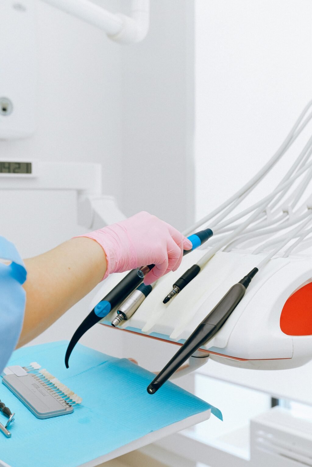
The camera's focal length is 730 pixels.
Quick one: is the pink latex glove under 100 mm wide?
Yes

Find the real distance, not the image one, between the blue handpiece grip at column 199, row 239 and the pink latex glove at column 141, row 245.
82 mm or so.

Tell me the width of the blue handpiece grip in the real world.
It's about 16 mm across.

